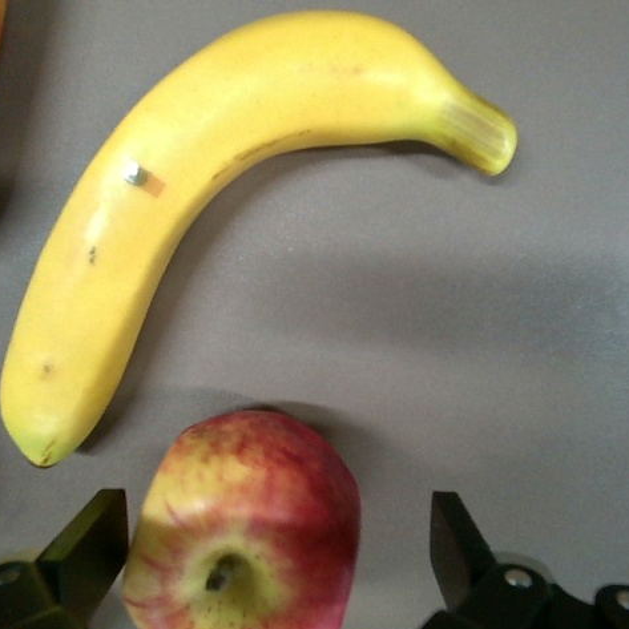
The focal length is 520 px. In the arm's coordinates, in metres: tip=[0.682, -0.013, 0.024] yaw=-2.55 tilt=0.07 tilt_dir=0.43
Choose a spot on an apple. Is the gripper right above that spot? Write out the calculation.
Apple: pixel (245, 531)
Spot straight below the gripper: (279, 519)
Gap right in the image: about -0.004 m
Gap up in the image: about 0.012 m (measured in the arm's xy plane; from this camera angle, the point appears below the landing spot)
Image right, in the arm's axes = (cos(yaw), sin(yaw)) = (cos(-2.55), sin(-2.55)) = (-0.830, -0.558)
Image up, in the arm's axes = (-sin(yaw), cos(yaw)) = (0.558, -0.830)
Move = gap right * image right + gap up * image up = -0.004 * (-0.830, -0.558) + 0.012 * (0.558, -0.830) = (0.010, -0.008) m
New position = tip + move = (0.682, -0.013) + (0.010, -0.008) = (0.692, -0.021) m
Length of the move = sqrt(0.010^2 + (-0.008)^2) = 0.013 m
Lined up (within 0.02 m)? 0.013 < 0.02, so yes
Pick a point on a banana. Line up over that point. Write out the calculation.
Banana: pixel (170, 157)
Spot straight below the gripper: (279, 519)
Gap right in the image: about -0.027 m
Gap up in the image: about 0.112 m
Image right, in the arm's axes = (cos(yaw), sin(yaw)) = (cos(-2.55), sin(-2.55)) = (-0.830, -0.558)
Image up, in the arm's axes = (-sin(yaw), cos(yaw)) = (0.558, -0.830)
Move = gap right * image right + gap up * image up = -0.027 * (-0.830, -0.558) + 0.112 * (0.558, -0.830) = (0.085, -0.078) m
New position = tip + move = (0.682, -0.013) + (0.085, -0.078) = (0.767, -0.091) m
Length of the move = sqrt(0.085^2 + (-0.078)^2) = 0.115 m
Lined up to begin with (within 0.02 m)? 0.115 >= 0.02, so no
